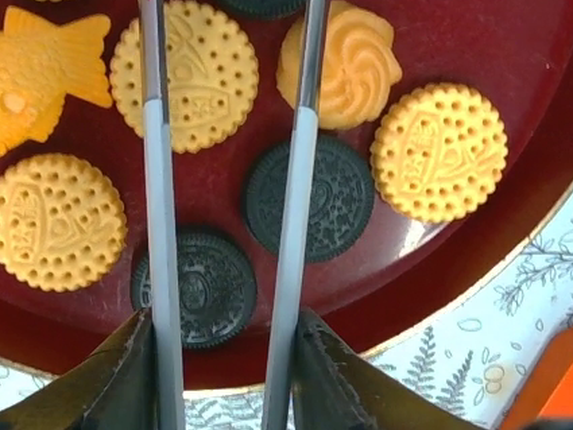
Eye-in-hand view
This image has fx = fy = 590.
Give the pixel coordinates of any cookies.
<198, 74>

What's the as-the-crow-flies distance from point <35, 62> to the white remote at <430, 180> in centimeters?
not in this picture

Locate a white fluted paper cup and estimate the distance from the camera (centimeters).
white fluted paper cup not found

